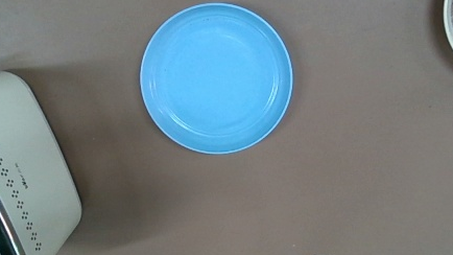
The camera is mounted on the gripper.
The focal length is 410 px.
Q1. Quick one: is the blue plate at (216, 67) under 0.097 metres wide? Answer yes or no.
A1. No.

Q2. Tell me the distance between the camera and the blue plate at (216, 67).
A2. 0.539 metres.

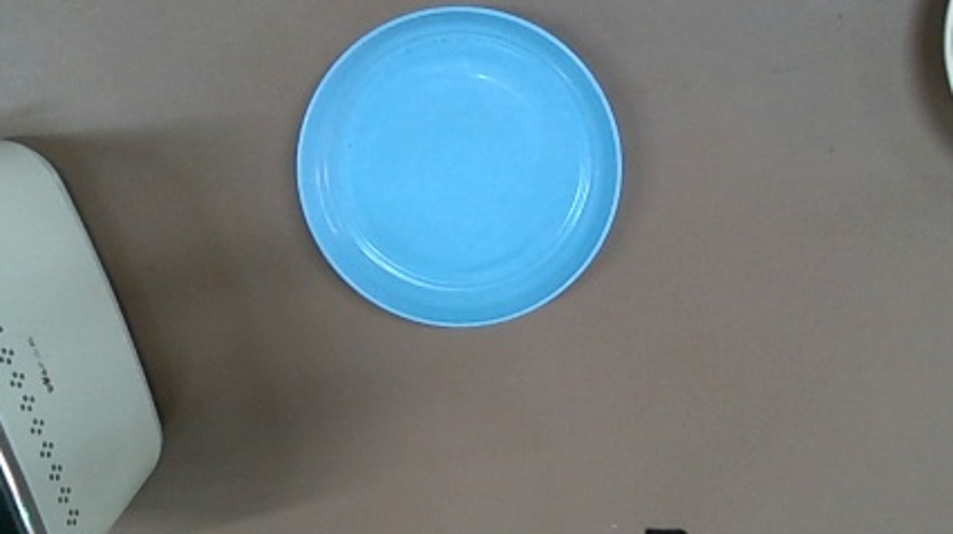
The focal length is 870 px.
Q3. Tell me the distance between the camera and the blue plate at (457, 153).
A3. 0.543 metres.

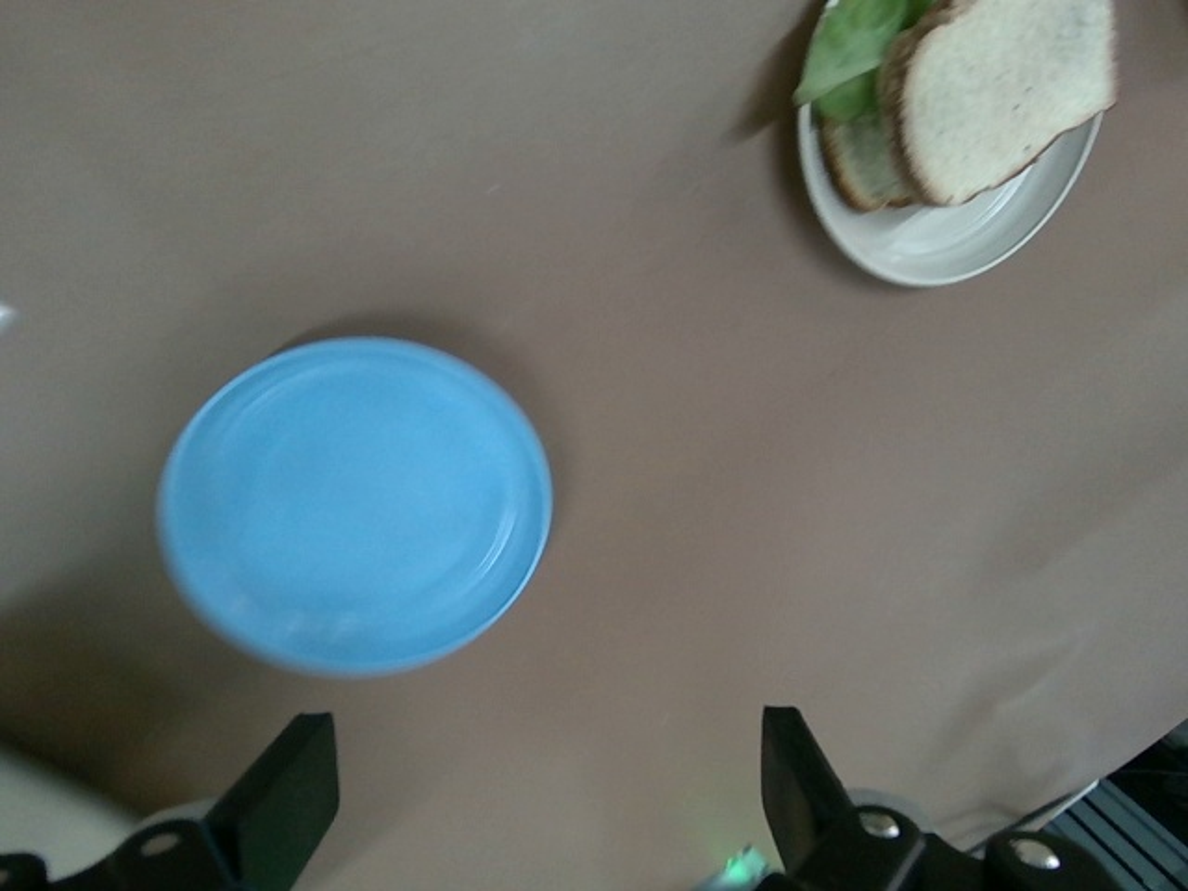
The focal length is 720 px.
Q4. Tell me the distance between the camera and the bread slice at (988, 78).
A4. 0.366 metres.

